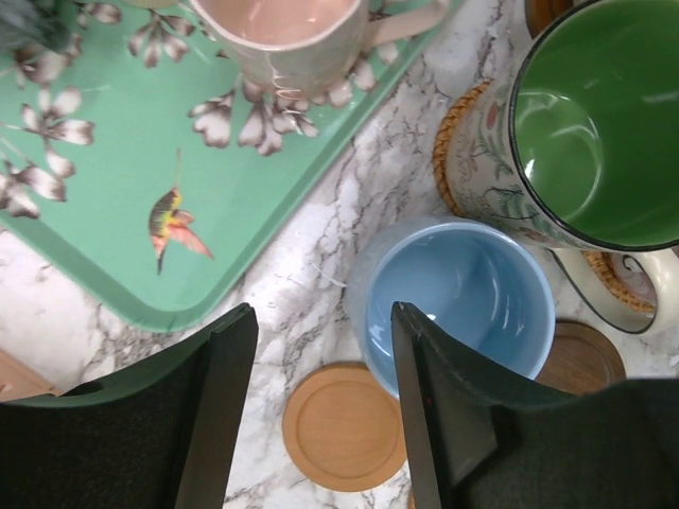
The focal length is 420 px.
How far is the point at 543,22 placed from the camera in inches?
10.23

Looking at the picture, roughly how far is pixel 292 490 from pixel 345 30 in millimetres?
291

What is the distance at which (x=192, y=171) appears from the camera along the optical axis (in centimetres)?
27.6

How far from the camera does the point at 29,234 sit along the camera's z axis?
0.269m

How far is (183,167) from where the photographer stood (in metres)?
0.276

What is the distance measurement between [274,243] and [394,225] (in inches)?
3.25

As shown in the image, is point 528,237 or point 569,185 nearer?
point 528,237

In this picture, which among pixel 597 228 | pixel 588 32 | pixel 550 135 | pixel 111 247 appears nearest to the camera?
pixel 588 32

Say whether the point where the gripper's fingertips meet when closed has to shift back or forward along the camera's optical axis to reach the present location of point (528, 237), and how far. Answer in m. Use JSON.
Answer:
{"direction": "forward", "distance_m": 0.054}

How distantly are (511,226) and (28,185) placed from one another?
0.308 metres

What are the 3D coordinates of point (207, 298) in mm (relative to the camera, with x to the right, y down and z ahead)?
(-91, 26, 277)

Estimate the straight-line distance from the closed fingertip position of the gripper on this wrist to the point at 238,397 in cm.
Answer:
4.2

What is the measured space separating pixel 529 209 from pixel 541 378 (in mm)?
157

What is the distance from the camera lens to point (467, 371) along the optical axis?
8.4cm

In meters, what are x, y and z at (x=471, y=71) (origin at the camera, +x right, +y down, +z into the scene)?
(0.084, -0.124, 0.272)

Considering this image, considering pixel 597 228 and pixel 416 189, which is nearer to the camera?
pixel 597 228

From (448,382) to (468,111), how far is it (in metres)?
0.199

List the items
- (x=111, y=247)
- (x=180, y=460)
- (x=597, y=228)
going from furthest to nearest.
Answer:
1. (x=111, y=247)
2. (x=597, y=228)
3. (x=180, y=460)

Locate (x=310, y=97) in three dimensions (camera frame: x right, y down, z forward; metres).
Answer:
(-0.021, -0.105, 0.268)

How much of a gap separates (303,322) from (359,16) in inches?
7.29

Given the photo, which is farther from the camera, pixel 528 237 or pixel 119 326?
pixel 119 326

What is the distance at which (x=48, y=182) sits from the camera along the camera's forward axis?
0.914 feet

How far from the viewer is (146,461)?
6.5 cm

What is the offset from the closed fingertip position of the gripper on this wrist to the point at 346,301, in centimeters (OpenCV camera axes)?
(0.9, 1.0, 13.4)

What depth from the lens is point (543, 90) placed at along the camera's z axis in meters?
0.246

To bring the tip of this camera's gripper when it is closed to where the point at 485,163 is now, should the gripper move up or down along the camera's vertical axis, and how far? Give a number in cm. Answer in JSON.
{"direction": "up", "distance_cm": 6.3}

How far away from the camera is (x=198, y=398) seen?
8.8 centimetres
